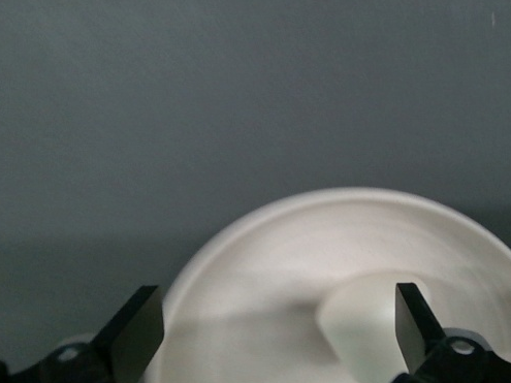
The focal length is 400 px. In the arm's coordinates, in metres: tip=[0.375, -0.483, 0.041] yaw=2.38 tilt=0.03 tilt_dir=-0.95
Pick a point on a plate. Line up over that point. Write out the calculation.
Plate: pixel (270, 268)
Going straight down, the gripper lands at: (287, 273)
Offset right in the picture: about -0.008 m
Offset up in the picture: about 0.003 m
Picture right, in the arm's axes = (cos(yaw), sin(yaw)) = (cos(2.38), sin(2.38)) = (-0.724, 0.690)
Picture up, in the arm's axes = (-sin(yaw), cos(yaw)) = (-0.690, -0.724)
Move = offset right * picture right + offset up * picture up = -0.008 * (-0.724, 0.690) + 0.003 * (-0.690, -0.724) = (0.004, -0.008) m
Target = tip + move = (0.375, -0.483) + (0.004, -0.008) = (0.379, -0.491) m
Length of the move = sqrt(0.004^2 + (-0.008)^2) = 0.009 m
Lined up already (within 0.02 m)? 0.009 < 0.02, so yes
